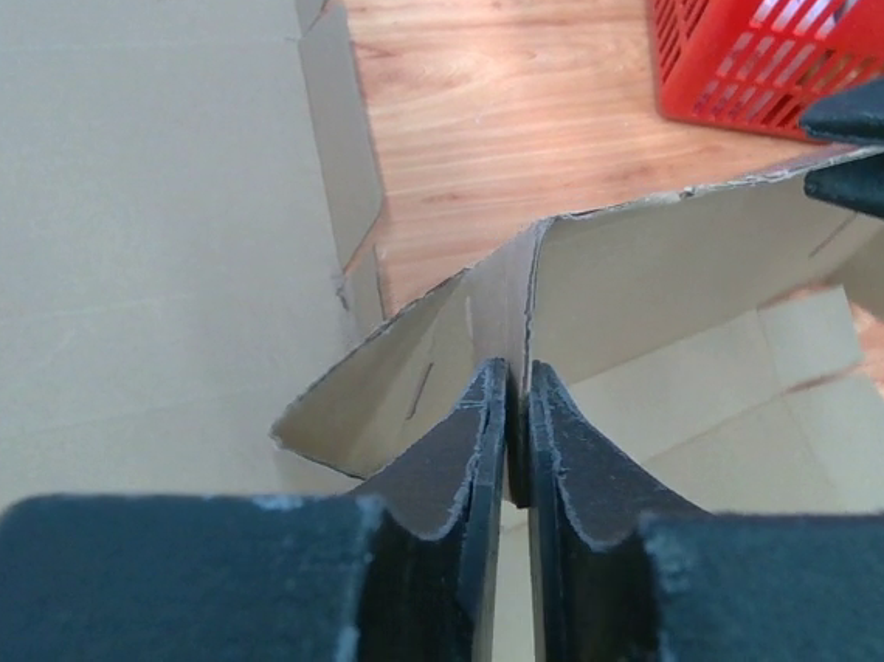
Operator check: the cardboard seen at column 120, row 189 left or right of TCP?
Left
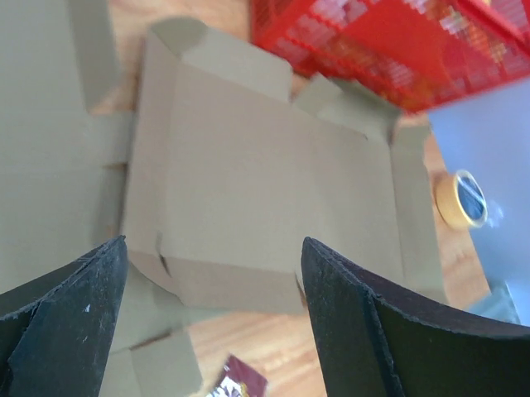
Operator check: the cardboard seen at column 262, row 171 left or right of TCP?
Right
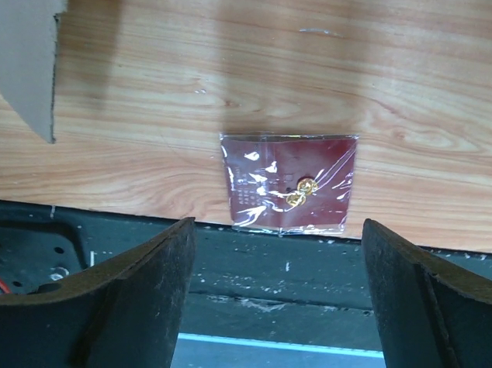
Operator check: the cardboard seen at column 2, row 27 left or right of TCP?
Left
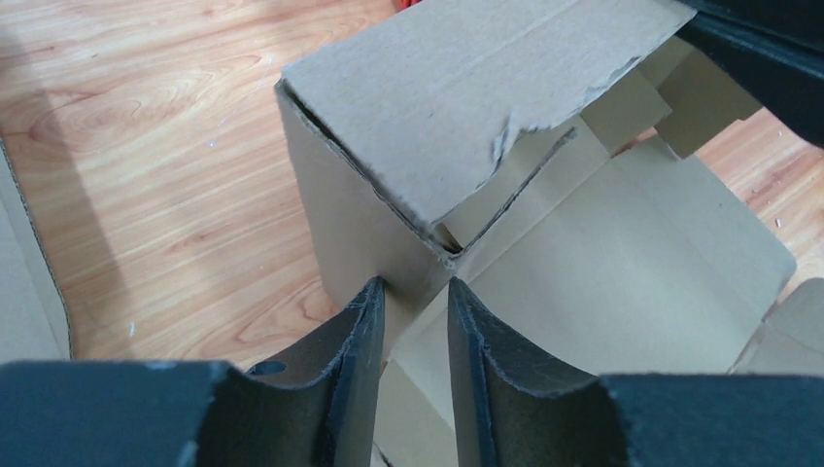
Operator check: the cardboard seen at column 32, row 310 left or right of TCP?
Left
